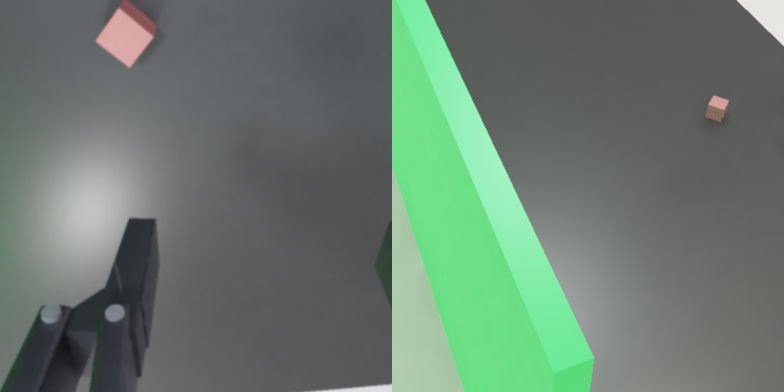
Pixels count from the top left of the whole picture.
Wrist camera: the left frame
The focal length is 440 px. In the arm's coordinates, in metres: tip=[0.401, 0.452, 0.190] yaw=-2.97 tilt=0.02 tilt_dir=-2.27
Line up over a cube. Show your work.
Cube: pixel (127, 33)
Going straight down, the gripper lands at: (232, 29)
Offset right in the picture ~ -0.074 m
Offset up in the picture ~ 0.004 m
Picture right, in the arm's axes = (cos(yaw), sin(yaw)) = (cos(-2.97), sin(-2.97)) = (-0.985, -0.171)
Picture up, in the arm's axes = (-sin(yaw), cos(yaw)) = (0.171, -0.985)
Move = offset right * picture right + offset up * picture up = -0.074 * (-0.985, -0.171) + 0.004 * (0.171, -0.985) = (0.074, 0.009) m
Goal = tip + move = (0.401, 0.452) + (0.074, 0.009) = (0.475, 0.461) m
Distance to move = sqrt(0.074**2 + 0.009**2) = 0.075 m
Lined up before moving (within 0.02 m)? 0.075 >= 0.02, so no
